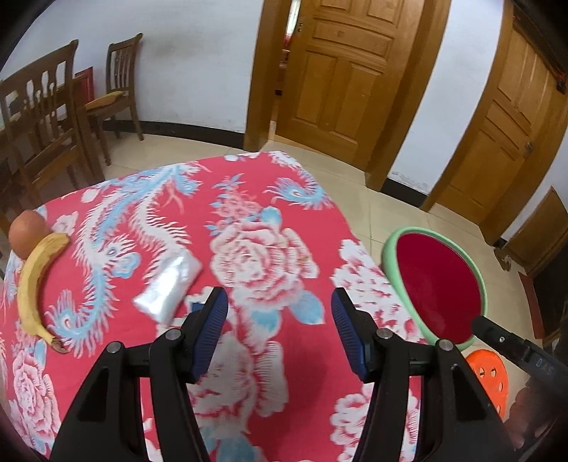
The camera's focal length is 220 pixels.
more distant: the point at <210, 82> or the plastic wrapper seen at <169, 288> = the point at <210, 82>
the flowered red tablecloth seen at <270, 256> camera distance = 24 cm
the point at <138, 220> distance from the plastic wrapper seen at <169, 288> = 13 cm
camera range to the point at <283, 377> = 16 cm
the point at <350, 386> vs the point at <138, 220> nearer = the point at <350, 386>
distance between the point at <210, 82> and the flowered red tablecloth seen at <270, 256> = 142 cm
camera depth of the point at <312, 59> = 113 cm
